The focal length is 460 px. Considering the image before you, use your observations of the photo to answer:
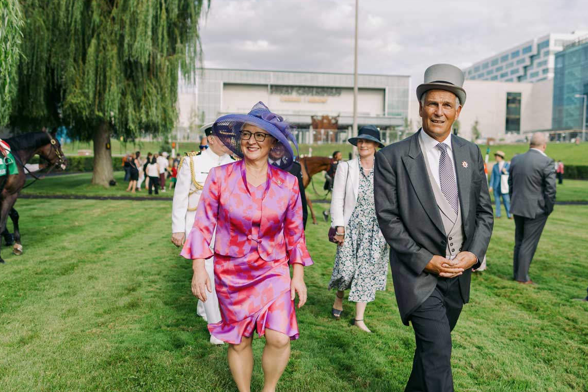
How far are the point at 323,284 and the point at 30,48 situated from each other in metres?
14.3

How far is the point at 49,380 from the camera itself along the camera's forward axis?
11.5ft

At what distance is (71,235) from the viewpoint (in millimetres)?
9764

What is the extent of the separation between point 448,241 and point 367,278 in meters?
2.08

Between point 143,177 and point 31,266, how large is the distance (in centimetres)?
1737

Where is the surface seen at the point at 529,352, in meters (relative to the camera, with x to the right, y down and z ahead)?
(2.16, 1.43, 4.25)

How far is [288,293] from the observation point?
2869 millimetres

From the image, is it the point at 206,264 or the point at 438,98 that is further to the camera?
the point at 206,264

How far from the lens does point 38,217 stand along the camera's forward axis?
12.0 meters

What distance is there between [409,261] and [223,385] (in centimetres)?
177

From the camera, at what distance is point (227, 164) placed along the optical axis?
2964mm

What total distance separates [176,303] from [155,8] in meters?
14.5

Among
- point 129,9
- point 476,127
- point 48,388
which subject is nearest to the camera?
point 48,388

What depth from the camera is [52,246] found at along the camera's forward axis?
858cm

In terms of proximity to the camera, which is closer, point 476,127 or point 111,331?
point 111,331

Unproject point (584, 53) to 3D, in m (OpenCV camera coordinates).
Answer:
(47.66, -23.36, 75.69)

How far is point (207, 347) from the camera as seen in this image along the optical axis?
13.8 feet

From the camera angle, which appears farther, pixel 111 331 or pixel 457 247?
pixel 111 331

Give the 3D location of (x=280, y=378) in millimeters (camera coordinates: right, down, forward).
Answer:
(-104, 1419, 3621)

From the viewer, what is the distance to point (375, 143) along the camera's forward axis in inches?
192

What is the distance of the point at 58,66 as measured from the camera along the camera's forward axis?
54.8 ft

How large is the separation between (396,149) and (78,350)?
324cm

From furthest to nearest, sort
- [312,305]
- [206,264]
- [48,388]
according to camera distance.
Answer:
[312,305] → [206,264] → [48,388]
